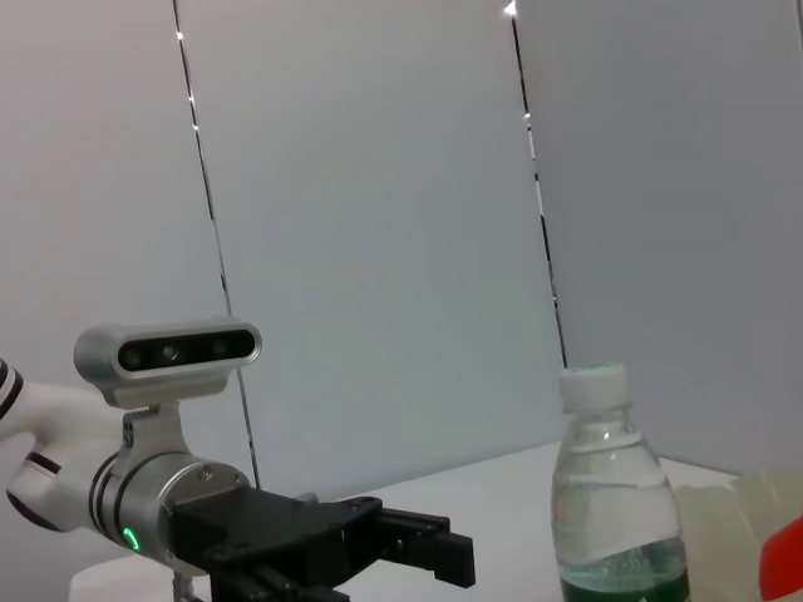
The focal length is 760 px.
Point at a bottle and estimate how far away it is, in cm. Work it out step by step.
Pixel: (620, 552)
Opposite edges: (552, 493), (667, 480)
Span in pixels = sqrt((667 - 552)**2 + (493 - 480)**2) = 116 px
True span ~ 5.5 cm
Distance = focal length * true span / span in pixels = 760 * 5.5 / 116 = 36.0 cm
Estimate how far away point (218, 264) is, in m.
0.86
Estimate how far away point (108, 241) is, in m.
0.82
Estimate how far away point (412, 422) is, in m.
0.93
